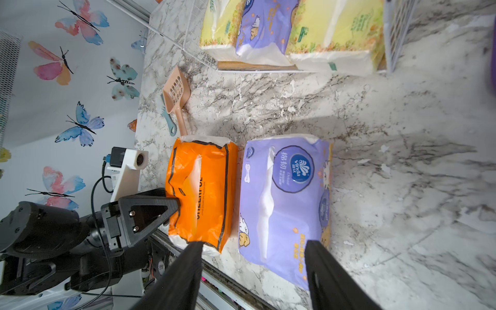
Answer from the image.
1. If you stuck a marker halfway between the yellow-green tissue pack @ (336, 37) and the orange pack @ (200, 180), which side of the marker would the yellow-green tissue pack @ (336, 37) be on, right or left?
right
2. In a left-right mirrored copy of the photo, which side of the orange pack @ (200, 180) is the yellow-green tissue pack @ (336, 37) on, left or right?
left
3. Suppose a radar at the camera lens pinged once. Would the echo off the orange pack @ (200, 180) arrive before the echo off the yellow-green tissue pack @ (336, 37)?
no
